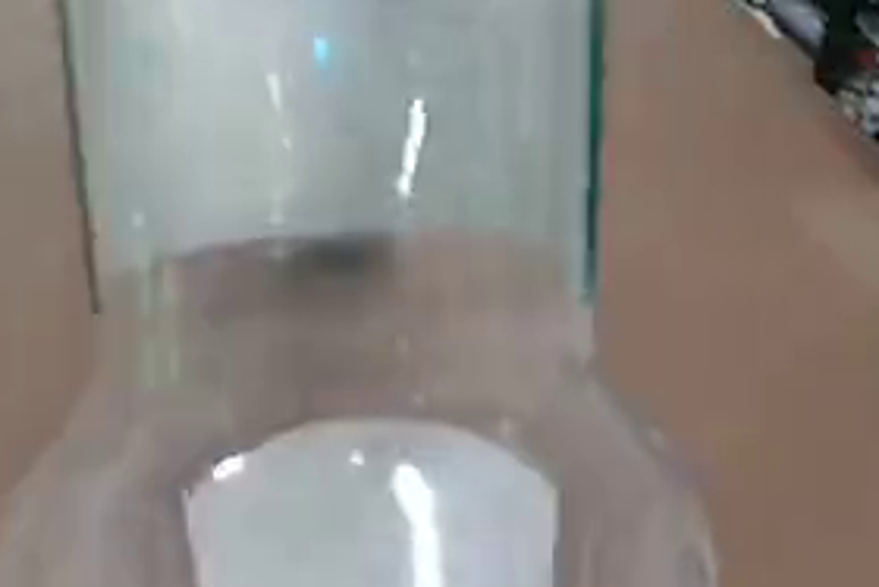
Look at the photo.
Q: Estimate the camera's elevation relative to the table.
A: about 0.301 m
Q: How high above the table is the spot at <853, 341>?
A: about 0.000 m
